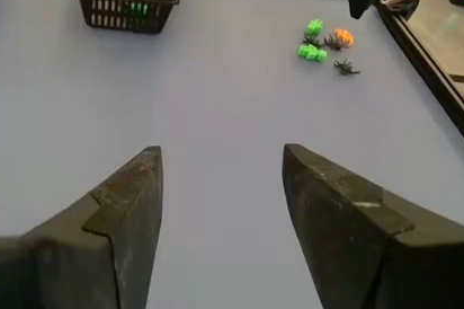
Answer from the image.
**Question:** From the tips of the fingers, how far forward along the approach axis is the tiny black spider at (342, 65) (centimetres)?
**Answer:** approx. 35.1 cm

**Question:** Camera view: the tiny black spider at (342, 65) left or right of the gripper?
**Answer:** right

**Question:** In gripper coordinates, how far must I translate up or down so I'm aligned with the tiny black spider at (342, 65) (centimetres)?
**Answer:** 5.9 cm down

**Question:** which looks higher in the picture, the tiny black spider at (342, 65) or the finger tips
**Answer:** the tiny black spider at (342, 65)

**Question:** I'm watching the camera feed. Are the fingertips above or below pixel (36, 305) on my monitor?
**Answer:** above

